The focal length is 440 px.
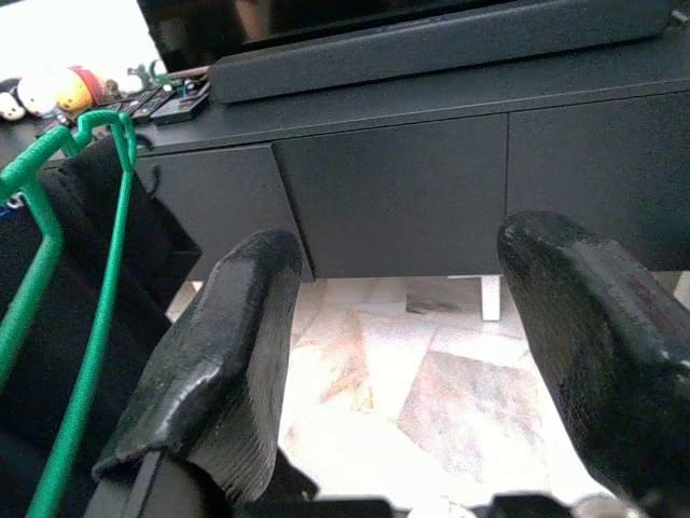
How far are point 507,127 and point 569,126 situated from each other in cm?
7.4

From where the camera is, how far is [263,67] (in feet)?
2.44

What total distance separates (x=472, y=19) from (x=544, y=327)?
0.66 metres

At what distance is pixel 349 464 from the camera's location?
0.73m

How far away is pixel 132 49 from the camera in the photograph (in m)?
1.01

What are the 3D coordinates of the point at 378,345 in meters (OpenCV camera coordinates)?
(0.060, 0.192, 0.885)

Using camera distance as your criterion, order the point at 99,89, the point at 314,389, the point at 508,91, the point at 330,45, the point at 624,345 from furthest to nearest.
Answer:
the point at 99,89
the point at 314,389
the point at 330,45
the point at 508,91
the point at 624,345

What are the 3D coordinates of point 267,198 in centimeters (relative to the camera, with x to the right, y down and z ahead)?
(-13.9, -9.3, 73.1)

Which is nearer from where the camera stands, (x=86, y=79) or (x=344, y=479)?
(x=344, y=479)

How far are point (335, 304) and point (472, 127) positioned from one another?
0.56 meters

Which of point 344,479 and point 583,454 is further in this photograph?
point 344,479

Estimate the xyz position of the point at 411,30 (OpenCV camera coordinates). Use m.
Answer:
(0.094, -0.338, 0.655)

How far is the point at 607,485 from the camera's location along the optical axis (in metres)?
0.07

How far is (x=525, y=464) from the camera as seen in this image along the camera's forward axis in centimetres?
66.0

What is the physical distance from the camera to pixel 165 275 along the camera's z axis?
0.981ft

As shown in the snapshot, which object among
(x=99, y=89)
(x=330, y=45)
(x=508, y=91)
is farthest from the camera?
(x=99, y=89)

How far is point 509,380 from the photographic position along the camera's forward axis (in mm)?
768

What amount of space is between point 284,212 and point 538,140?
0.41 meters

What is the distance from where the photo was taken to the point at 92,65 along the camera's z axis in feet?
3.47

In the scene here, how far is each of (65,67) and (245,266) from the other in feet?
4.11

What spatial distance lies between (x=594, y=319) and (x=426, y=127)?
55.8cm

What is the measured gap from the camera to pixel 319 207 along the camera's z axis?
2.347ft

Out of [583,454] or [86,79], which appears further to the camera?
[86,79]
